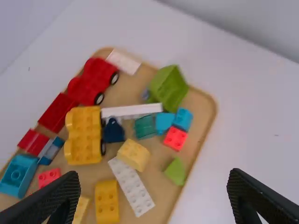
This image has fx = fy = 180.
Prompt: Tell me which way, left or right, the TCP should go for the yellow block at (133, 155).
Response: left

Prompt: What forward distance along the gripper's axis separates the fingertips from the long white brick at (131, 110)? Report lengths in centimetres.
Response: 20.1 cm

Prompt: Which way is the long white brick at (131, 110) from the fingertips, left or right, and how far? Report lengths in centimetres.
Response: left: 3.7 cm

